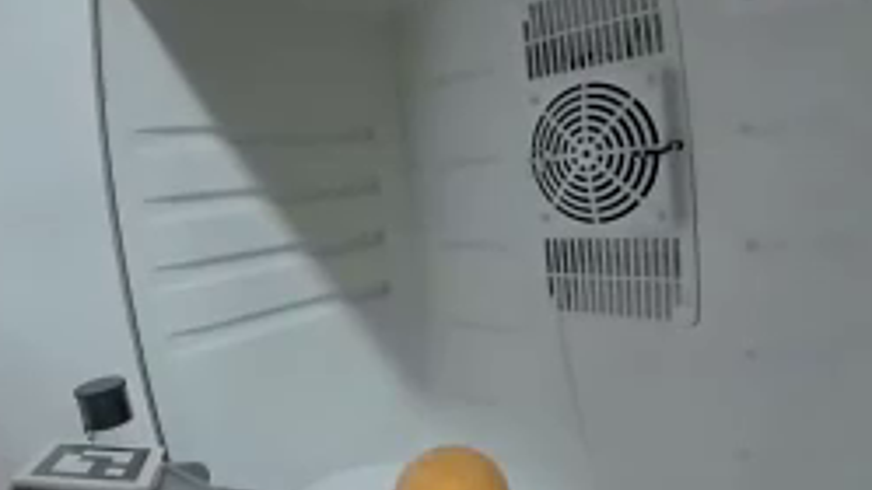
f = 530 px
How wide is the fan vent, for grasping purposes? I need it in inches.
Approximately 3.1 inches
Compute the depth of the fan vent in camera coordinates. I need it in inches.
Approximately 11.1 inches
